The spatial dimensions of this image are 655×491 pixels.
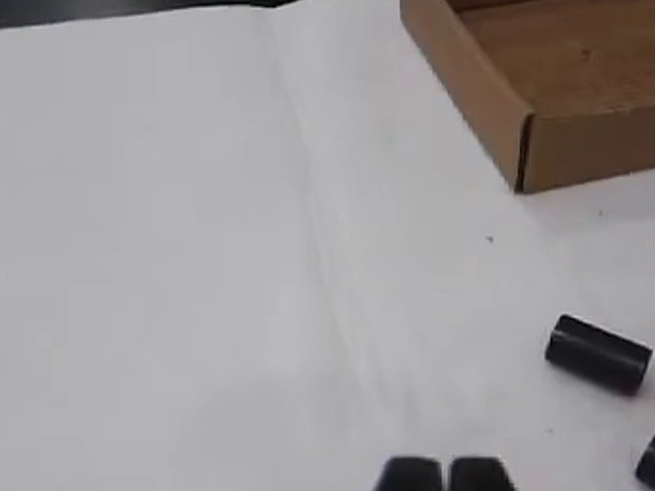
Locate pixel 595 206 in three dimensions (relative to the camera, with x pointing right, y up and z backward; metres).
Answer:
(0.113, 0.017, -0.389)

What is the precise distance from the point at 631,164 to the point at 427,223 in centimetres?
9.7

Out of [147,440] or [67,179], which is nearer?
[147,440]

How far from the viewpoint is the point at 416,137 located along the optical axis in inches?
16.76

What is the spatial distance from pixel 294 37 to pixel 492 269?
0.624 ft

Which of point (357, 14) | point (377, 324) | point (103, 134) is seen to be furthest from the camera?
point (357, 14)

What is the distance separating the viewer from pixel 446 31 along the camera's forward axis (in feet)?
1.419

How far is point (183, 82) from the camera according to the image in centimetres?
46.1

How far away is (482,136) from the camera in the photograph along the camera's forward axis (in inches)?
16.37

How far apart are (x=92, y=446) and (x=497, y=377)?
0.135m

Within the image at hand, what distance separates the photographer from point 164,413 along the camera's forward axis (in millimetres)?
317

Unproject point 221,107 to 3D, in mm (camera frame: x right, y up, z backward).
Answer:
(-48, 64, -445)

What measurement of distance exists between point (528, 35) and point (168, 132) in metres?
0.193

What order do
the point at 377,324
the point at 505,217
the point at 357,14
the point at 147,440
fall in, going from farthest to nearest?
the point at 357,14 → the point at 505,217 → the point at 377,324 → the point at 147,440

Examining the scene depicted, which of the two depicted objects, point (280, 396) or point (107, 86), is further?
point (107, 86)

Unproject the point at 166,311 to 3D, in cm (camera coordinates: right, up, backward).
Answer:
(-5.8, -2.4, -35.2)

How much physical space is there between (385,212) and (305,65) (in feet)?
0.380

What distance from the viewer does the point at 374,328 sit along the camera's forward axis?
0.342m

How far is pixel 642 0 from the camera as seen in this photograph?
0.511 meters

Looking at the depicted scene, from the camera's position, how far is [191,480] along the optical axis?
29.8 centimetres

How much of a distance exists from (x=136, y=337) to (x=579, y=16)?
0.302 m

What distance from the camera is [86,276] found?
14.41 inches

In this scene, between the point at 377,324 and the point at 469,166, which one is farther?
the point at 469,166
